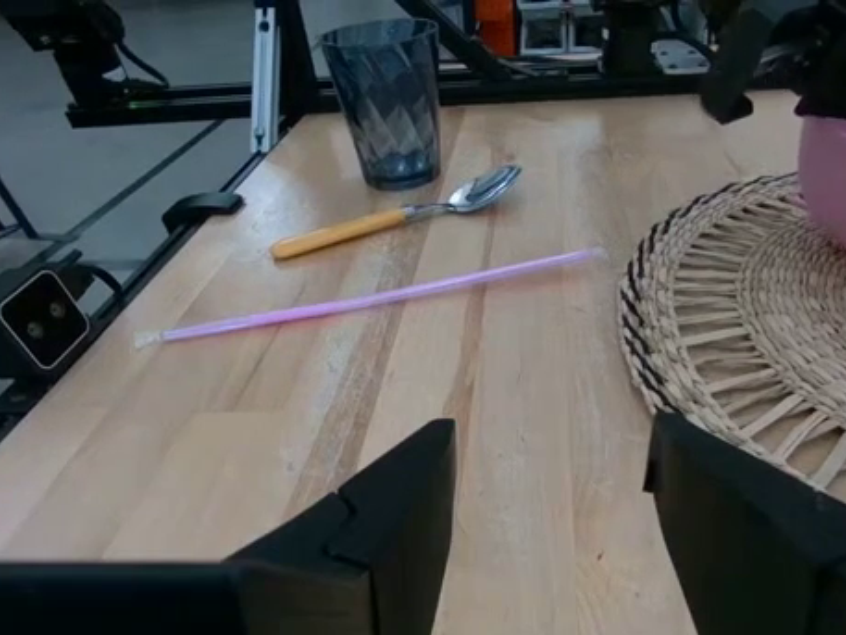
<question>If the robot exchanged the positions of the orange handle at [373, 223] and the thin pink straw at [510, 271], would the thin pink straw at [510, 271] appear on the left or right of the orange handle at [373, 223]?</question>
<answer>left</answer>
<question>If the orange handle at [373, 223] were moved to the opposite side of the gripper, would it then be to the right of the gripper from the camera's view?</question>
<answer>yes</answer>
